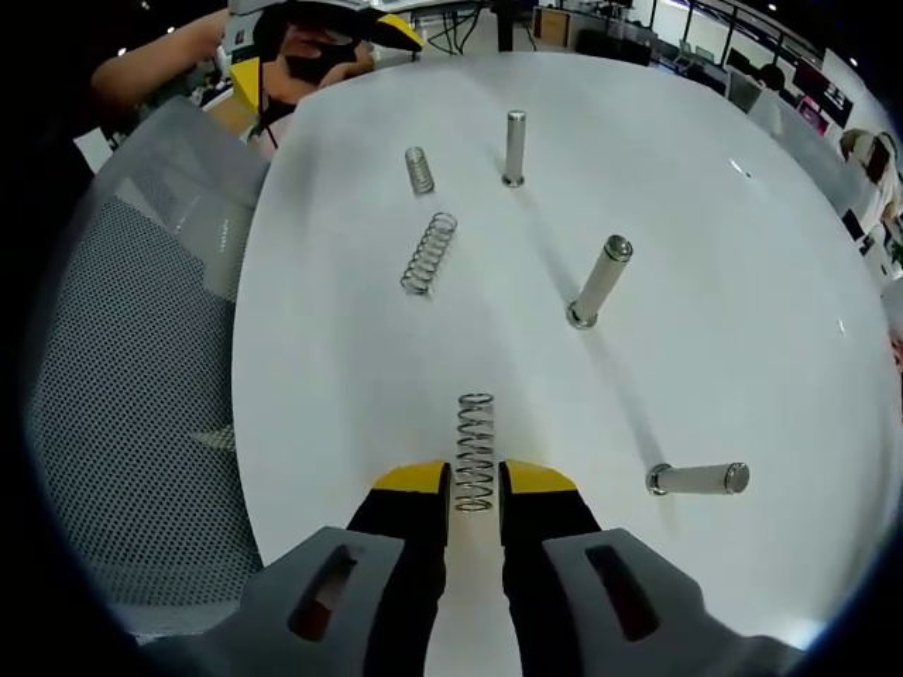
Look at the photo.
(1) Does a tool sliding straight from the bare metal pin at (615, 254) to the spring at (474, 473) move toward the image's left edge?
Solution: yes
(2) To move the bare metal pin off the picture by the shortest route, should it be slid right or left?
Solution: right
